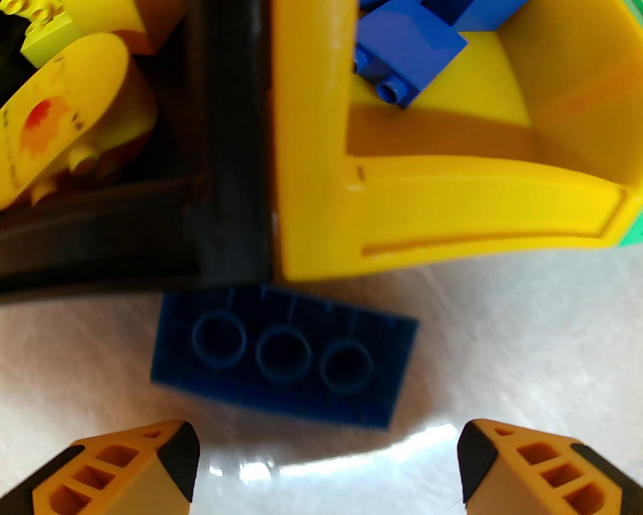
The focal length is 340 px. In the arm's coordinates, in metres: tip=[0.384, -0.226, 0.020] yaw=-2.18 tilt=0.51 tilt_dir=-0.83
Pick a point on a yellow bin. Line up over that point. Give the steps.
Yellow bin: pixel (519, 151)
Where the gripper would land: (297, 411)
Error right in the picture ≈ 0.086 m
Error up in the picture ≈ 0.094 m
Picture right, in the arm's axes = (cos(yaw), sin(yaw)) = (cos(-2.18), sin(-2.18)) = (-0.572, -0.820)
Picture up, in the arm's axes = (-sin(yaw), cos(yaw)) = (0.820, -0.572)
Move = error right · picture right + error up · picture up = 0.086 · (-0.572, -0.820) + 0.094 · (0.820, -0.572) = (0.028, -0.124) m
Goal = tip + move = (0.384, -0.226) + (0.028, -0.124) = (0.412, -0.350) m
Length of the move = √(0.028² + (-0.124)²) = 0.127 m
Lined up before the move (within 0.02 m)? 0.127 ≥ 0.02, so no
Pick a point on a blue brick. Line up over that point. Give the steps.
Blue brick: pixel (333, 363)
Where the gripper would land: (297, 411)
Error right in the picture ≈ 0.007 m
Error up in the picture ≈ 0.021 m
Picture right, in the arm's axes = (cos(yaw), sin(yaw)) = (cos(-2.18), sin(-2.18)) = (-0.572, -0.820)
Picture up, in the arm's axes = (-sin(yaw), cos(yaw)) = (0.820, -0.572)
Move = error right · picture right + error up · picture up = 0.007 · (-0.572, -0.820) + 0.021 · (0.820, -0.572) = (0.013, -0.018) m
Goal = tip + move = (0.384, -0.226) + (0.013, -0.018) = (0.397, -0.244) m
Length of the move = √(0.013² + (-0.018)²) = 0.022 m
Lined up before the move (within 0.02 m)? 0.022 ≥ 0.02, so no
